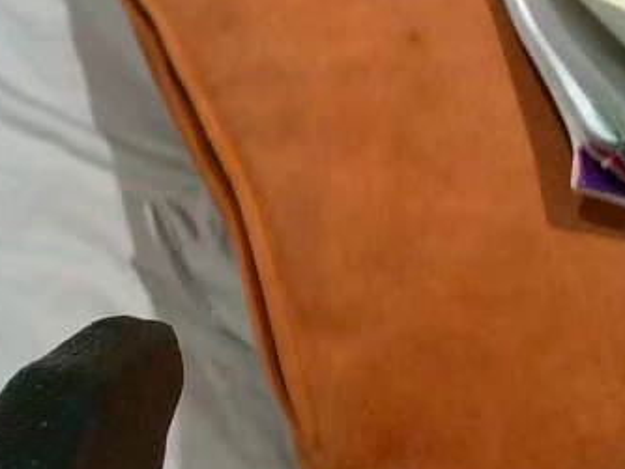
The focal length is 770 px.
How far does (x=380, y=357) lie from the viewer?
0.205 m

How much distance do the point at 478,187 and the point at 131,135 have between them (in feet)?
0.683

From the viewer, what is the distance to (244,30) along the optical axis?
26.7cm

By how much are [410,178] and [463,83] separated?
0.130 ft

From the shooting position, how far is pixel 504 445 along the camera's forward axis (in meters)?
0.189

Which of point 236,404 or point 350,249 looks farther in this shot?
point 236,404

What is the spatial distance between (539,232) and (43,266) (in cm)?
22.1

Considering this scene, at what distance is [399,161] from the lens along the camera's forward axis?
8.81 inches

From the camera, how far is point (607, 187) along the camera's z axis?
21.4cm

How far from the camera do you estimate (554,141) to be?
22.6cm

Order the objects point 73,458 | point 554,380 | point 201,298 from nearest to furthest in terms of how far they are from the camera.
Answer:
point 73,458
point 554,380
point 201,298

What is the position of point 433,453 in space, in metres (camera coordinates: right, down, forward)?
(0.032, 0.057, 0.193)

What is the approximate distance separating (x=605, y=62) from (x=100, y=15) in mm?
265

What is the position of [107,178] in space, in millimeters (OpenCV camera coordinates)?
(-95, -26, 362)

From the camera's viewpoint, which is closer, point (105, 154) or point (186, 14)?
point (186, 14)

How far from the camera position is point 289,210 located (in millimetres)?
229

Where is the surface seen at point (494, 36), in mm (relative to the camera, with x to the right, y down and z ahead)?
(61, -66, 251)

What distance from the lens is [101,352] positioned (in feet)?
0.282

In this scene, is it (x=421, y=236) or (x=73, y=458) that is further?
(x=421, y=236)

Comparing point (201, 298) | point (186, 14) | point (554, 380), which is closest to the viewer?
point (554, 380)

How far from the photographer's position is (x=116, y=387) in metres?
0.079

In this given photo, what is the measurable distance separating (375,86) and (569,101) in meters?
0.059

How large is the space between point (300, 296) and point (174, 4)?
137 mm
